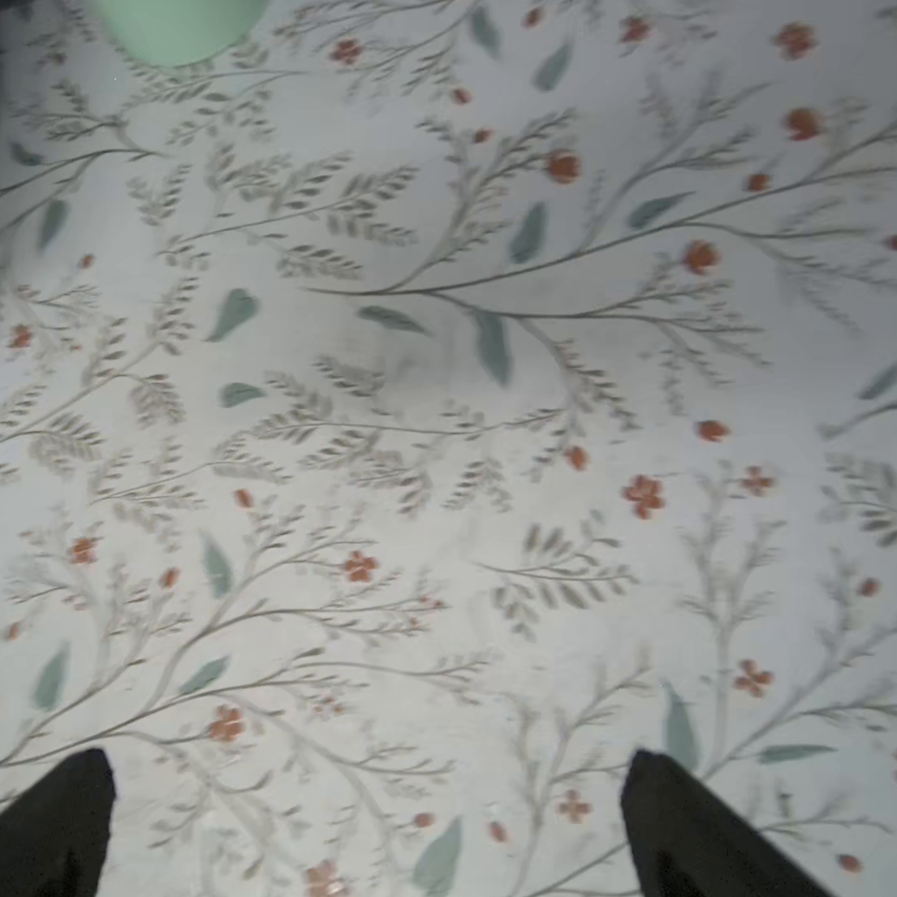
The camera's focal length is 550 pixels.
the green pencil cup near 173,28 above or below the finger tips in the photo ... above
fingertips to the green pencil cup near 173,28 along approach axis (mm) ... 291
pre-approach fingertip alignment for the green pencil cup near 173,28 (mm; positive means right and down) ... (-111, -156)
